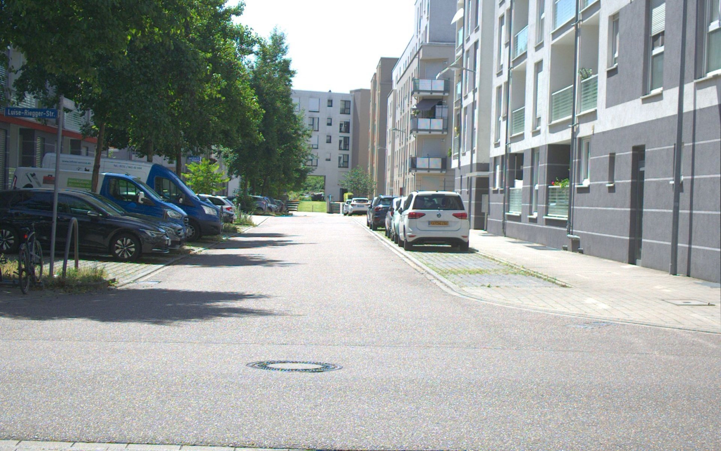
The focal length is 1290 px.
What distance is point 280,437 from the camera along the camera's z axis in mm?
7702

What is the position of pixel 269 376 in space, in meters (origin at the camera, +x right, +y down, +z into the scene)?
(-0.67, 1.17, 9.76)

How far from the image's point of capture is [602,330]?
14835mm

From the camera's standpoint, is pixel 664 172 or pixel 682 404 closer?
pixel 682 404

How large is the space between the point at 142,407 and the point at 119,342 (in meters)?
3.77

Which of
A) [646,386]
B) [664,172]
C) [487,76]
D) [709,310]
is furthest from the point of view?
[487,76]

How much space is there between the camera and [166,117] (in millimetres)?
31054

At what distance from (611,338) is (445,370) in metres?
3.93

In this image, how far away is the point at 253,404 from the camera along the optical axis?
884 cm

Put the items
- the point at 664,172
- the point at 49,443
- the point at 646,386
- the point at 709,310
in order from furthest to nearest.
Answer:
the point at 664,172 → the point at 709,310 → the point at 646,386 → the point at 49,443

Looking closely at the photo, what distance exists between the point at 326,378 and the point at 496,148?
48763mm

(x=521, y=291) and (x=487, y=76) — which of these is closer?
(x=521, y=291)

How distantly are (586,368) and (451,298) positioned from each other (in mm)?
7578

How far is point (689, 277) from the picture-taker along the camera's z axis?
23497 mm

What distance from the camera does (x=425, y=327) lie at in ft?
47.6

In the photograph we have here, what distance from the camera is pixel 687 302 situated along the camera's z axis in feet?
59.9

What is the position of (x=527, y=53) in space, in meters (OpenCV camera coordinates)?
(6.34, -6.21, 48.00)

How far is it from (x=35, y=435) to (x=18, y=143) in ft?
130

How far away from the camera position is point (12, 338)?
490 inches

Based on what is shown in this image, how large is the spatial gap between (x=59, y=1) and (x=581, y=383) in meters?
13.3

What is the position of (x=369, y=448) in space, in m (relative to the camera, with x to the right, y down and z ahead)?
(0.07, 1.31, 7.50)

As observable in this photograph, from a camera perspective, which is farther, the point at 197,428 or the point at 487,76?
the point at 487,76

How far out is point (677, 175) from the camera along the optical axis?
85.1 feet
